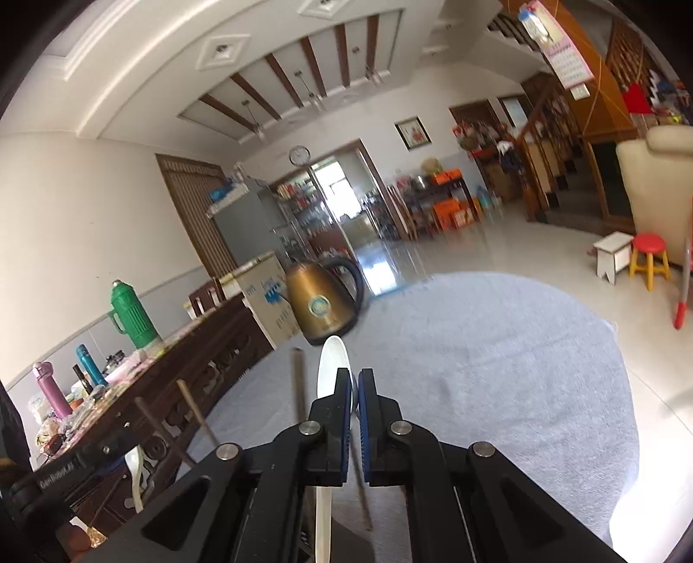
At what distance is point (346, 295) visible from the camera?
69.1 cm

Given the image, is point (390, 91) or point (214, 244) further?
point (390, 91)

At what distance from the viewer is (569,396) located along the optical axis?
0.217 metres

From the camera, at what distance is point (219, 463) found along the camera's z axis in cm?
6.2

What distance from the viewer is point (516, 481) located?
0.182 ft

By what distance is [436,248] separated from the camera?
3.333 metres

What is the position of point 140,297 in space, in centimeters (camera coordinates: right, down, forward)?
(-153.8, -5.4, 149.0)

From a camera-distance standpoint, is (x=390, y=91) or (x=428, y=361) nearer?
(x=428, y=361)

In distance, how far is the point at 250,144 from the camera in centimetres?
363.0

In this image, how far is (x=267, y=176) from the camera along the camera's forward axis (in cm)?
429.3

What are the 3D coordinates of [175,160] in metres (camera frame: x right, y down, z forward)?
(-2.152, -1.773, 2.374)

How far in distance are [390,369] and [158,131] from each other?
3.173 meters

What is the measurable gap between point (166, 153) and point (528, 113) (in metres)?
6.456

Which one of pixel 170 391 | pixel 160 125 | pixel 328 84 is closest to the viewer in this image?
pixel 170 391

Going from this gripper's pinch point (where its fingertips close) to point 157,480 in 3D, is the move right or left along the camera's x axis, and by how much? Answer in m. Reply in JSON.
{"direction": "left", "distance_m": 0.423}

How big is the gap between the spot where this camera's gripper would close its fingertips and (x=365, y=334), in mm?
504

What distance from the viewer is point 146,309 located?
1515 mm

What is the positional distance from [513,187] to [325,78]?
3.503 meters

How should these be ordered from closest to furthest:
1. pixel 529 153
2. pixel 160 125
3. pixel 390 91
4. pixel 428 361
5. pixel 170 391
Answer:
pixel 428 361, pixel 170 391, pixel 160 125, pixel 529 153, pixel 390 91

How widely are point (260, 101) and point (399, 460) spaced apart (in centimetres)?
378.2

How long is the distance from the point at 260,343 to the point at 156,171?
2504 millimetres

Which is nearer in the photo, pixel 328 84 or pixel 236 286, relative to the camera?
pixel 236 286

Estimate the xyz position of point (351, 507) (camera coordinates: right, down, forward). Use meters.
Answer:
(0.000, 0.229, 0.238)

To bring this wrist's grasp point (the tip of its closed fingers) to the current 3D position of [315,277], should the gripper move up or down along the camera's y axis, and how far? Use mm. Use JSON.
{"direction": "up", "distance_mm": 105}

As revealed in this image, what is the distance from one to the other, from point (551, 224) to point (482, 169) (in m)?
2.476

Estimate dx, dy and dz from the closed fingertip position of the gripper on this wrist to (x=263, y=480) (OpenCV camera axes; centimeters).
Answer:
(-2.4, 1.0, -7.3)

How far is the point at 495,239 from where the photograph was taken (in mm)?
2592
